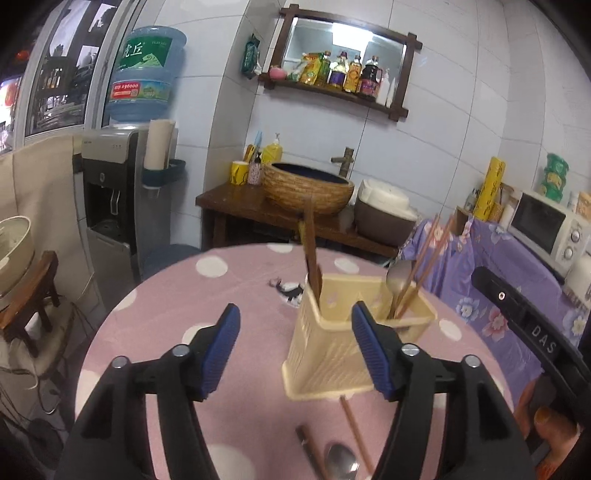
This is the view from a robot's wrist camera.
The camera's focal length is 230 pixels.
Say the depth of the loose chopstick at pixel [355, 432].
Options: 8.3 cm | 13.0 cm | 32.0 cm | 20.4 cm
20.4 cm

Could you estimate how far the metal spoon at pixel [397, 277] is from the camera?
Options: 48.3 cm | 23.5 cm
23.5 cm

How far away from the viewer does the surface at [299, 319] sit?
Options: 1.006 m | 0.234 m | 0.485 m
0.234 m

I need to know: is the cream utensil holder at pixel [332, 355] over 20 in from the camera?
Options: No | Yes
No

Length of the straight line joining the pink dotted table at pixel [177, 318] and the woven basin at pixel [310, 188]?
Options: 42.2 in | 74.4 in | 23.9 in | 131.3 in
23.9 in

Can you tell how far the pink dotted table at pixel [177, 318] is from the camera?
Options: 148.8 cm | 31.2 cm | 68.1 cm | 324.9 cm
31.2 cm

